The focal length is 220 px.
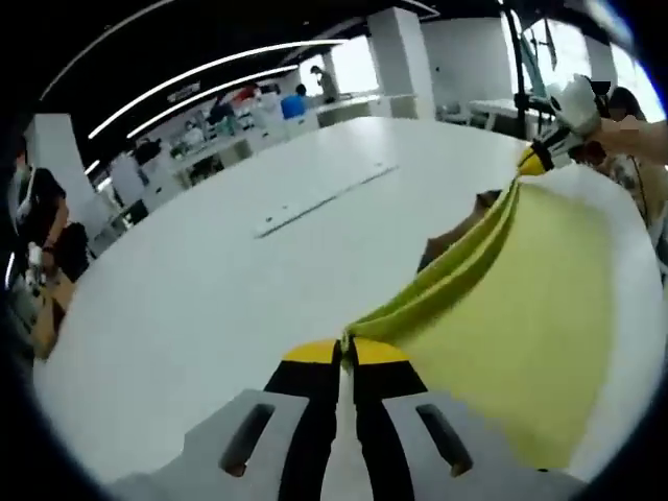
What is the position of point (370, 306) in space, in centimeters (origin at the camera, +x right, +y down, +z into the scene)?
(2.1, 4.8, 17.1)

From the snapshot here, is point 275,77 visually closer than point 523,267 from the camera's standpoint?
No

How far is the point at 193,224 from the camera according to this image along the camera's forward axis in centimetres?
37.6

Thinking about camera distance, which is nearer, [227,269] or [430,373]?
[430,373]

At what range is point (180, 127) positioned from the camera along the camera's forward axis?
3973 mm

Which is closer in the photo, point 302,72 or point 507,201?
point 507,201

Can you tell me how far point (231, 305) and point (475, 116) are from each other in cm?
270.5

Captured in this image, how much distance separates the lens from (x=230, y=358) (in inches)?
5.88

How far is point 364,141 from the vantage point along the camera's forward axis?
561 millimetres

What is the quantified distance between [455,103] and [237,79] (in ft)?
18.03

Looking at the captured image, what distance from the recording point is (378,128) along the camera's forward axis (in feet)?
2.19

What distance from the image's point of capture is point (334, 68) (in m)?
4.36

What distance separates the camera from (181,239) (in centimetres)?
34.2

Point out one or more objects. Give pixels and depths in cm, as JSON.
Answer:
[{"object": "yellow garment", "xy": [523, 303], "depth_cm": 13.2}, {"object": "white table", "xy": [209, 282], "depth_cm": 23.0}]

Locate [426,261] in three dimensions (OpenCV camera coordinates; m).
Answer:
(0.073, 0.013, 0.187)

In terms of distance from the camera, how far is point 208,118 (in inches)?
170.52

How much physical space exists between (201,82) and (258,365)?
22.097 feet

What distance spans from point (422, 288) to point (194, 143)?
596.4cm
